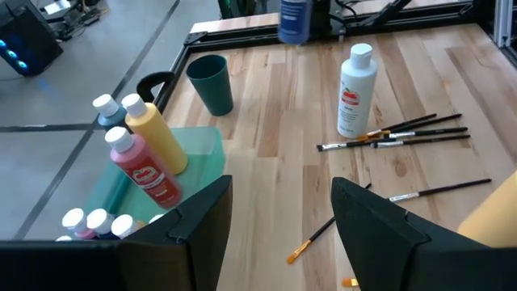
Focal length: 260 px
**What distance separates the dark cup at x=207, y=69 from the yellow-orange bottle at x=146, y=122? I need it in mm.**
210

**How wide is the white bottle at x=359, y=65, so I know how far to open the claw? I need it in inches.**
1.9

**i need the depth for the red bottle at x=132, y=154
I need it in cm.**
33.2

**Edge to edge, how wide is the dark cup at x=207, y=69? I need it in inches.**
2.6

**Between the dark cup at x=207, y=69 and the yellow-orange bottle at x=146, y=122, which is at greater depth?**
dark cup

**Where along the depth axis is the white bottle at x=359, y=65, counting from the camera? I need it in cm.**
35.8

